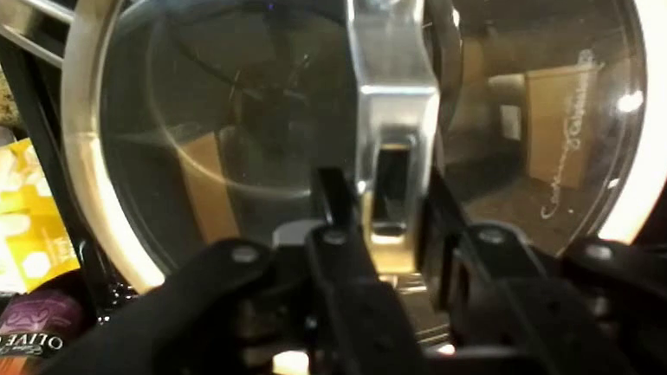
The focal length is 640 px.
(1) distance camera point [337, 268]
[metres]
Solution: 0.115 metres.
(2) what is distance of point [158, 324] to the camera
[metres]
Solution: 0.099 metres.
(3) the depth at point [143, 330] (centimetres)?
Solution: 9.7 centimetres.
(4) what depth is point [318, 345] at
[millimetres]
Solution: 110 millimetres.
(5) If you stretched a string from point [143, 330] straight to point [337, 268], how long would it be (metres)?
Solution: 0.036 metres.
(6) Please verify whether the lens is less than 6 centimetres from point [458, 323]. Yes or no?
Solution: No.
